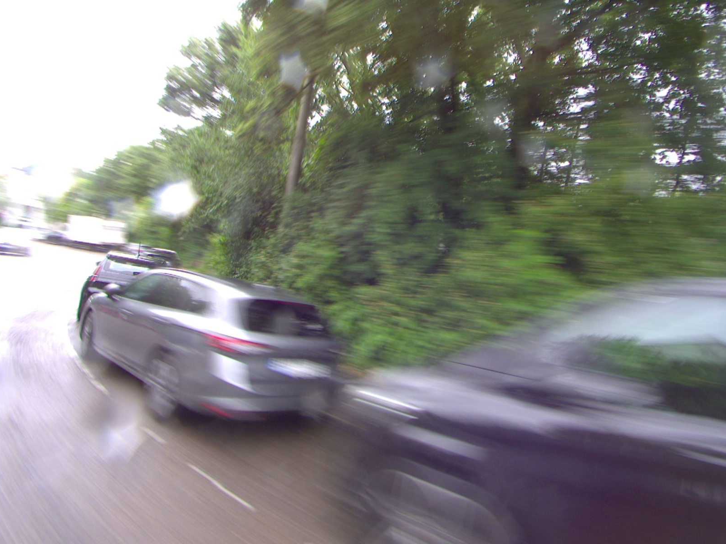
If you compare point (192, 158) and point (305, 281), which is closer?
point (305, 281)

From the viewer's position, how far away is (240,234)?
1426 centimetres

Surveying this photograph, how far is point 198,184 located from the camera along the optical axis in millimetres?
12833

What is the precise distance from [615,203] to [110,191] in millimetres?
76897

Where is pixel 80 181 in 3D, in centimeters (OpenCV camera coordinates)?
(-4771, -1473, 7807)

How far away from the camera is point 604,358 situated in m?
2.02

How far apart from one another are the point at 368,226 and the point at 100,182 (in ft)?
247

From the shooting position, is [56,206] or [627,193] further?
[56,206]

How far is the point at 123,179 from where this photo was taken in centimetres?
6814

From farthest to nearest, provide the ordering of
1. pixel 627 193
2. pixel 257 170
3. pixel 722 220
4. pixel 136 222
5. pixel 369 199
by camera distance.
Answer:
1. pixel 136 222
2. pixel 257 170
3. pixel 369 199
4. pixel 722 220
5. pixel 627 193

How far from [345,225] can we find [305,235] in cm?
142

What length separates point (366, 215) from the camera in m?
8.05

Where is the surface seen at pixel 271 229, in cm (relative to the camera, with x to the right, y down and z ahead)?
(-266, -120, 1321)

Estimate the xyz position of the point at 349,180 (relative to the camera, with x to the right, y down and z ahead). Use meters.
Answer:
(-0.27, -1.74, 8.94)

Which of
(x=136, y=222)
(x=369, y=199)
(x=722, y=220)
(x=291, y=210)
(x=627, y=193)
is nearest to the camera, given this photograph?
(x=627, y=193)

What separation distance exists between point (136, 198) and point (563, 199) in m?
62.9

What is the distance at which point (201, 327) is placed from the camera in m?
4.24

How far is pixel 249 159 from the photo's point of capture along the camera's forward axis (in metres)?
12.5

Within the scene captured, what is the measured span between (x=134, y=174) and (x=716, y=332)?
64015 mm

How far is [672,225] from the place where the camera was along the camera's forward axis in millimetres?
6368

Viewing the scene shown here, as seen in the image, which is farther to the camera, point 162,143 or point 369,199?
point 162,143

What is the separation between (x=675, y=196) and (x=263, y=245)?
951 cm

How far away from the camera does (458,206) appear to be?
848cm
